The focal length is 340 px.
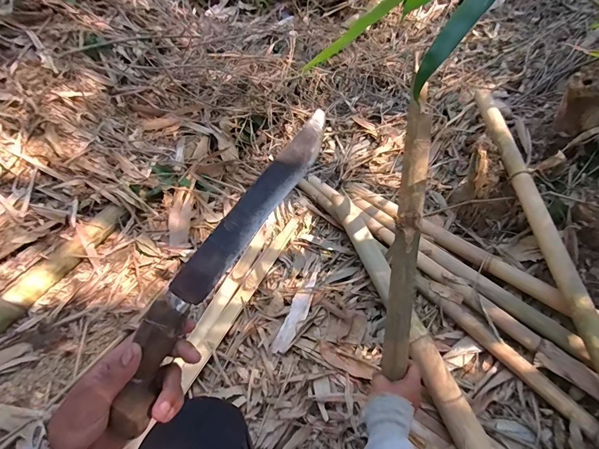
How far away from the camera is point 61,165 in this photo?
115.9 cm

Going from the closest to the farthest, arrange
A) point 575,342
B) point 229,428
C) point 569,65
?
point 229,428, point 575,342, point 569,65

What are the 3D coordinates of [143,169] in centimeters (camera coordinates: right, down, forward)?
(-52.3, -19.4, 120.5)

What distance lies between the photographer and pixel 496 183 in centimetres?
95.8

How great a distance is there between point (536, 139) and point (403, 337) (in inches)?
37.23

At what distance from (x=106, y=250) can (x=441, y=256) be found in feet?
3.302

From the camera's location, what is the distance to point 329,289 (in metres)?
1.012

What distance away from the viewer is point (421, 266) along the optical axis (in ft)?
3.161

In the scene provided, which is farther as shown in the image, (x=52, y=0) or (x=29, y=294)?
(x=52, y=0)

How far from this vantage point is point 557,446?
0.666m

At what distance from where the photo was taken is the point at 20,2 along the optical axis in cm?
134.8

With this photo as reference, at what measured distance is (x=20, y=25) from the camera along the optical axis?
131.1 centimetres

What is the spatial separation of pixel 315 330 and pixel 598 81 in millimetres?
1077

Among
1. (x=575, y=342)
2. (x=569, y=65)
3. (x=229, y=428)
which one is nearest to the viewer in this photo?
(x=229, y=428)

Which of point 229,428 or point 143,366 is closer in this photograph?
point 143,366

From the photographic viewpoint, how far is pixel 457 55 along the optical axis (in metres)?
1.800

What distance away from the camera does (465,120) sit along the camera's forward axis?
4.648ft

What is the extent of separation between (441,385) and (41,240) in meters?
1.109

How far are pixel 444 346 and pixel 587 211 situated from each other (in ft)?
1.577

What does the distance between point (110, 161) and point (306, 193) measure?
26.51 inches

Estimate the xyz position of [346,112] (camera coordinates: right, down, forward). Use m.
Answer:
(0.228, -0.537, 1.581)

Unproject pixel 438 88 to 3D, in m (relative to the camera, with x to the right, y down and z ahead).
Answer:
(0.711, -0.695, 1.631)

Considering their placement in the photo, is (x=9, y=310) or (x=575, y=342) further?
(x=9, y=310)
